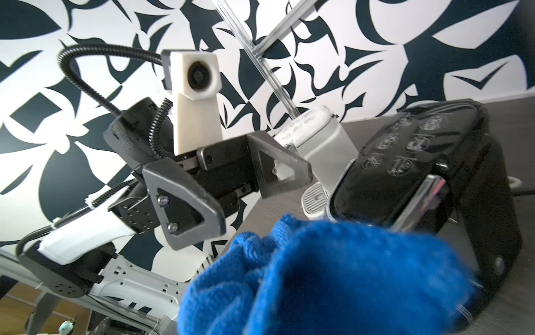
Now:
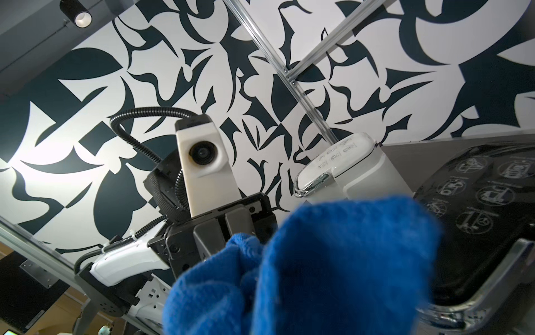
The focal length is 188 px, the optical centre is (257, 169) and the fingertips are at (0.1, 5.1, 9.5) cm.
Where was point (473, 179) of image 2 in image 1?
[403, 135]
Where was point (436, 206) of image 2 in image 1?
[374, 158]
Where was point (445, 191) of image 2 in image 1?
[382, 146]
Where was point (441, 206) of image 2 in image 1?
[377, 158]
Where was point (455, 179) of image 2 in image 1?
[389, 136]
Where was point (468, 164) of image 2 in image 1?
[400, 123]
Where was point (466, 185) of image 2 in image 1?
[397, 139]
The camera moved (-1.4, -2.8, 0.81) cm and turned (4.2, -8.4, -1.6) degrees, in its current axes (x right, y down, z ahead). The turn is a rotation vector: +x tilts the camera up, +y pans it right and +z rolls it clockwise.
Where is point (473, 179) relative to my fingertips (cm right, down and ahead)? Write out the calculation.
In image 1: (403, 135)
Lens distortion: small, but non-square pixels can throw off triangulation
Depth by eye ≈ 19.0 cm
Right of the camera = (x - centre x) × depth / focal length = (473 - 257) × 19.0 / 188 = 21.8 cm
Down from the camera = (y - centre y) × depth / focal length = (179 - 169) × 19.0 / 188 = 1.0 cm
From the fingertips = (right, down, depth) - fingertips = (21.8, 1.0, 19.0) - (0.1, 5.1, 9.5) = (21.7, -4.1, 9.5) cm
Between the fingers? no
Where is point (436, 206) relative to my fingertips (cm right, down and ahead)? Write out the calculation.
In image 1: (374, 158)
Lens distortion: small, but non-square pixels can throw off triangulation
Depth by eye ≈ 19.6 cm
Right of the camera ≈ 18.8 cm
Down from the camera ≈ 3.6 cm
From the fingertips = (right, down, depth) - fingertips = (18.8, 3.6, 19.6) - (0.1, 5.1, 9.5) = (18.7, -1.5, 10.1) cm
Between the fingers? no
